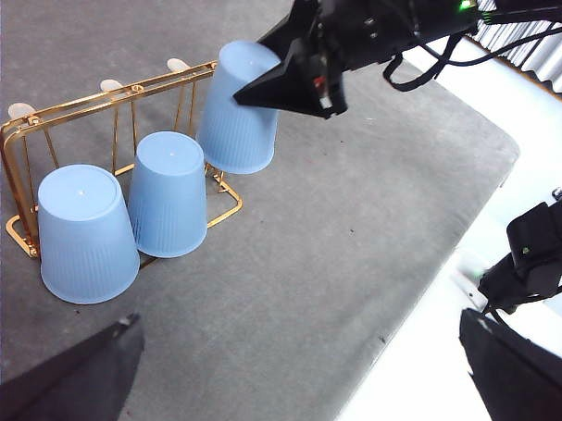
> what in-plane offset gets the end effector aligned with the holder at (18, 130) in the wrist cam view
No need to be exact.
21 cm to the left, 3 cm up
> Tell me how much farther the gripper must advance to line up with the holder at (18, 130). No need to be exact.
21 cm
